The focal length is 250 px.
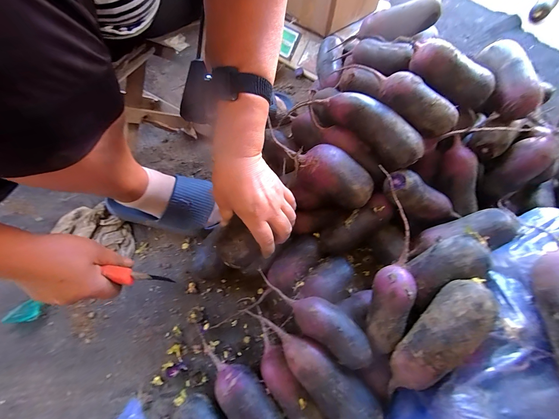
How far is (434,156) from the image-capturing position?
46.0cm

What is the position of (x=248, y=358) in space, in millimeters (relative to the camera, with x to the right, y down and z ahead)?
(-51, 247, 412)

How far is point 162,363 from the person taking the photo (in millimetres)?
403

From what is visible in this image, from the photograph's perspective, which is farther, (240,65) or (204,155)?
(204,155)

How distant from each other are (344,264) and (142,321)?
36.2cm

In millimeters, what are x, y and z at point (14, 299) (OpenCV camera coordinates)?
(-484, 165, 458)

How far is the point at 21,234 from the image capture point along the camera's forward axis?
0.883 feet

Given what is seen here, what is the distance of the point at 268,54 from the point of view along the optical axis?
0.282m

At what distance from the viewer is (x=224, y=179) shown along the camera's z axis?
307mm

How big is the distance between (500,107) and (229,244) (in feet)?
1.613

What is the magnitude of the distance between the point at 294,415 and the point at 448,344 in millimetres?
218

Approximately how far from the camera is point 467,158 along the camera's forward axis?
422 mm

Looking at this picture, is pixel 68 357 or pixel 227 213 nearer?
pixel 227 213

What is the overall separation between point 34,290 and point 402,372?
1.456 feet

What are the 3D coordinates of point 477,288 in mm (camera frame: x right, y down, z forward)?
(233, 93, 295)

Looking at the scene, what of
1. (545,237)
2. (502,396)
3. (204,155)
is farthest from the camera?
(204,155)

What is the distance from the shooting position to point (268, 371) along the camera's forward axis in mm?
360

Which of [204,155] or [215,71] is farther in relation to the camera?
[204,155]

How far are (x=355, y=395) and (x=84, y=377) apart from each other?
416mm

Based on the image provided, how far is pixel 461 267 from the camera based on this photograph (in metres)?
0.325

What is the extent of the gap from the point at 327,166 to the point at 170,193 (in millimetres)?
284

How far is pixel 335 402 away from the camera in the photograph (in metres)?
0.316

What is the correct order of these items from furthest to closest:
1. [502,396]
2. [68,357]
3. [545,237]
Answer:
1. [68,357]
2. [545,237]
3. [502,396]
